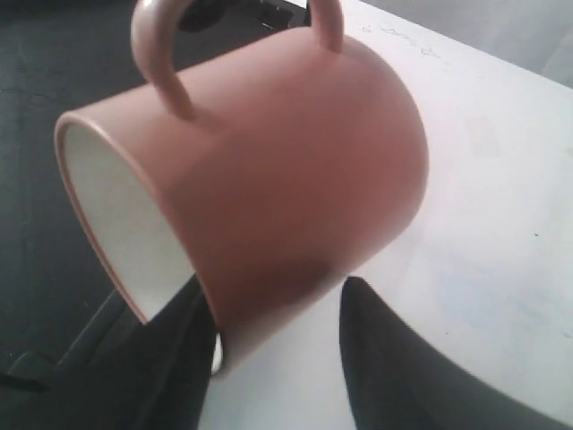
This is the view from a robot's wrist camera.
Tell me the sideways distance I'd have to cover to line up with the mug.
0.4 cm left
up or down in the cam view to aim at the mug
[A] up [B] down
[A]
Compute the depth of the mug in camera coordinates.
[A] 21.1 cm [B] 9.9 cm
[B]
